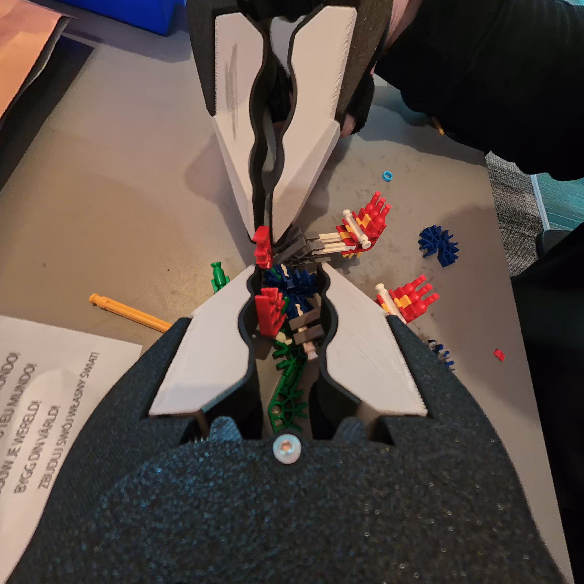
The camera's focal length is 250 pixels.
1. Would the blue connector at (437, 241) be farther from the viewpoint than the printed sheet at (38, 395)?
Yes.
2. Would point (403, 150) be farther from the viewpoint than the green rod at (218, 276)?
Yes.
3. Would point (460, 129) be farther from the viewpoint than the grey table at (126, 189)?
Yes.
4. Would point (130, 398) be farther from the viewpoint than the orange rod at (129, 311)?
No.
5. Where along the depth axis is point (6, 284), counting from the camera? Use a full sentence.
The distance from the camera to point (6, 284) is 13.0 centimetres.
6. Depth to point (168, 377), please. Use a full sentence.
The distance from the camera to point (168, 377) is 7.0 centimetres.
